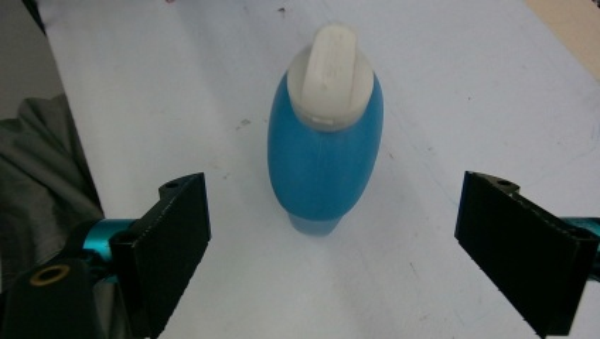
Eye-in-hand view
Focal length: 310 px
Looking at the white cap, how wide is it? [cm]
roughly 3.1 cm
